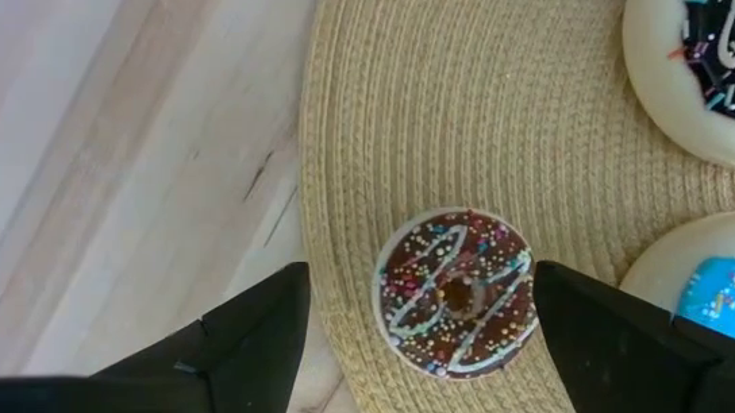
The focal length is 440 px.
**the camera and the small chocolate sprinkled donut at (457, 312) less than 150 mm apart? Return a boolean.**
true

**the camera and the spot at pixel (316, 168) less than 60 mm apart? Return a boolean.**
false

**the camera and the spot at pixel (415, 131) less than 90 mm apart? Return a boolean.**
false

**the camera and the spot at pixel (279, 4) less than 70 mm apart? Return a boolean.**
false

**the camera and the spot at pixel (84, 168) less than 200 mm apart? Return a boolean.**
true

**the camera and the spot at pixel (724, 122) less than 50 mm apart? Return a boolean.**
false

